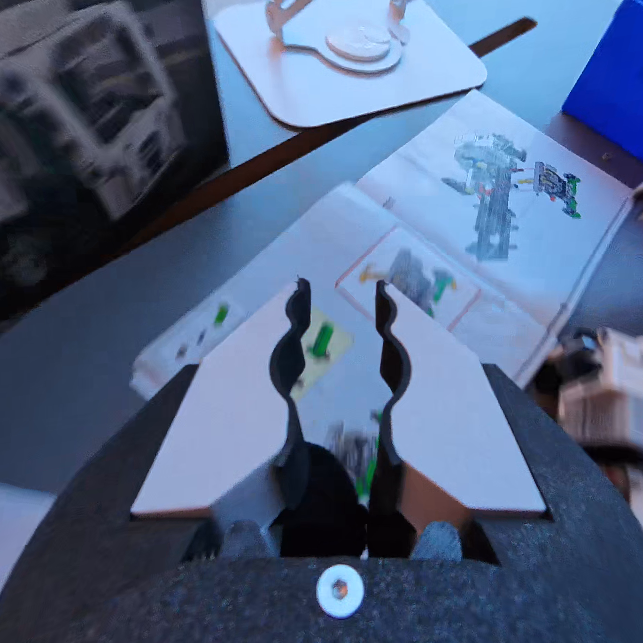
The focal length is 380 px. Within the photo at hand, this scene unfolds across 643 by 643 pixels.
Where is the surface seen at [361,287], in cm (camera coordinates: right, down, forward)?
(2.7, -2.1, 23.9)

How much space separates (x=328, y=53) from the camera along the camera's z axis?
1.123 ft

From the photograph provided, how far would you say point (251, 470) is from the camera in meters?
0.069

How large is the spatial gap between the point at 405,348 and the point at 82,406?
0.608 ft

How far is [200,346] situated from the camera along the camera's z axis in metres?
0.223

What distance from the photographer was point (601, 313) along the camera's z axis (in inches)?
10.18

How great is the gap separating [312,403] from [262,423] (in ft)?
0.448

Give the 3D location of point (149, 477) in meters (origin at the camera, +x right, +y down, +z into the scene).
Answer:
(-0.031, 0.028, 0.070)

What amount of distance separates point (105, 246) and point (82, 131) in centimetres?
7.1

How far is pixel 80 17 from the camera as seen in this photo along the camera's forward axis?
6.35 inches

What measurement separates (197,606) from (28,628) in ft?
0.075

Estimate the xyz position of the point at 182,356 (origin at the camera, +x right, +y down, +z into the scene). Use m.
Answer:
(-0.078, 0.020, 0.220)

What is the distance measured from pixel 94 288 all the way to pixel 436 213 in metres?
0.232

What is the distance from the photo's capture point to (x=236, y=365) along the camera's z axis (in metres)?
0.096

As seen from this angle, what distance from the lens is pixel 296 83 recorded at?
0.327m

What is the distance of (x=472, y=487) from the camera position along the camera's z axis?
64mm

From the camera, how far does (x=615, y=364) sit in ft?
0.563
